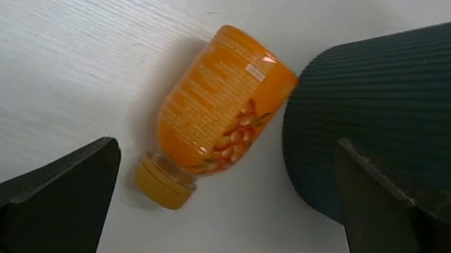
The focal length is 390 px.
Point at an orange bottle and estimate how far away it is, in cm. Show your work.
Pixel: (217, 110)
Edges: (148, 197), (265, 48)
Apparent size = sqrt((265 - 148)^2 + (197 - 48)^2) = 189 px
Real size: about 11.8 cm
Distance from the camera = focal length * real size / apparent size = 390 * 11.8 / 189 = 24.3 cm
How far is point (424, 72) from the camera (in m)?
0.230
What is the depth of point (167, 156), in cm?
23.5
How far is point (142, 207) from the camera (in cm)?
26.6
